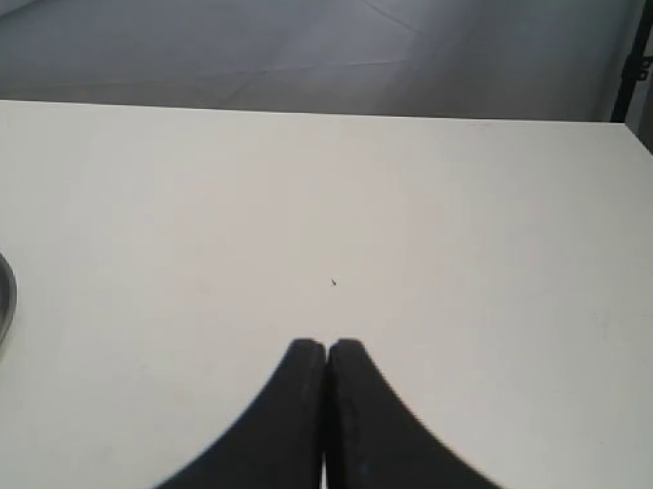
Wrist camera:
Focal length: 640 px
* **direct distance the surface at x=495, y=30–the surface at x=212, y=179:** 460 millimeters
* **direct distance the surface at x=501, y=210–the surface at x=597, y=380:** 176 millimeters
* **direct distance the surface at x=334, y=326–the surface at x=204, y=230:** 136 millimeters
